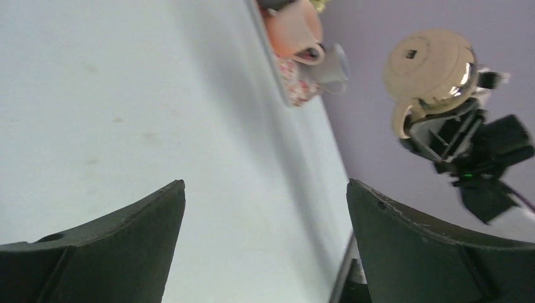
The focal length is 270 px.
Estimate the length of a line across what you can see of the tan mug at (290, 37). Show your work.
Actual span ≈ 11.3 cm
Edges: (271, 44), (321, 27)
Span in pixels = √((321 - 271)² + (44 - 27)²) = 53 px
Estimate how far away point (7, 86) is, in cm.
19.4
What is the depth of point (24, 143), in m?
0.195
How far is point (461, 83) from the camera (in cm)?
30.8
